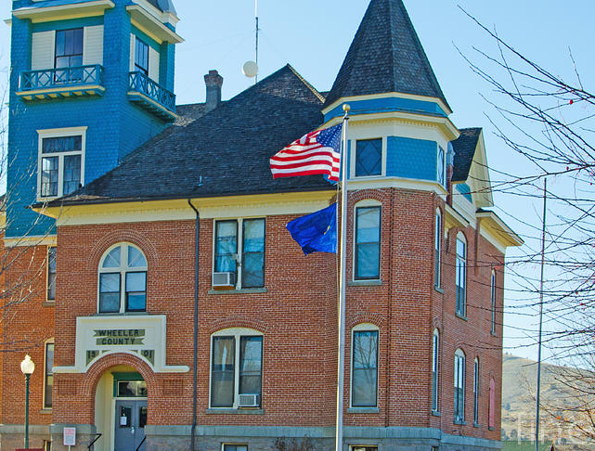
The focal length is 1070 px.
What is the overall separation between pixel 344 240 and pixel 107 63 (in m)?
15.4

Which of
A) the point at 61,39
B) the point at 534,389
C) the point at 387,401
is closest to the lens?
the point at 387,401

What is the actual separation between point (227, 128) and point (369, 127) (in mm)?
6571

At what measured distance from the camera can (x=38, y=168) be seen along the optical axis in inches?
1503

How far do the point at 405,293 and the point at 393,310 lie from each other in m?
0.62

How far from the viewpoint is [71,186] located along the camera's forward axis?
124 feet

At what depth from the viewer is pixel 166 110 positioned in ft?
132

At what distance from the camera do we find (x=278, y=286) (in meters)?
33.0

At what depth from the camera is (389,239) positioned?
103 feet

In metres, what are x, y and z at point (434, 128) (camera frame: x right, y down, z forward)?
(4.12, -2.91, 32.11)

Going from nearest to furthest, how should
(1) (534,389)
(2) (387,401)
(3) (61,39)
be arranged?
1. (2) (387,401)
2. (3) (61,39)
3. (1) (534,389)

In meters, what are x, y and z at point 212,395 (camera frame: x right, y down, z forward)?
(-2.67, 5.31, 33.48)

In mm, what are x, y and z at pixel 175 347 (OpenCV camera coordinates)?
(-3858, 3870, 33928)

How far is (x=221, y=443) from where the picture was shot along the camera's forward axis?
3291 centimetres

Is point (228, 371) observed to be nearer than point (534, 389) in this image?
Yes

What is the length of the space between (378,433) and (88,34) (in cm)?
1789

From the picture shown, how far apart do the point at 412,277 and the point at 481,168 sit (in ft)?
26.2

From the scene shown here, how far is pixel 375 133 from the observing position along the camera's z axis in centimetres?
3180

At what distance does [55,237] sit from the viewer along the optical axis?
37377mm

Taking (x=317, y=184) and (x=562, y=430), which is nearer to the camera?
(x=317, y=184)

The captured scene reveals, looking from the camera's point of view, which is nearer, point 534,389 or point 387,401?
point 387,401

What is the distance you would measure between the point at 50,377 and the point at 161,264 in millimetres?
6766

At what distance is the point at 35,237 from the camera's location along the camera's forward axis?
37514 millimetres
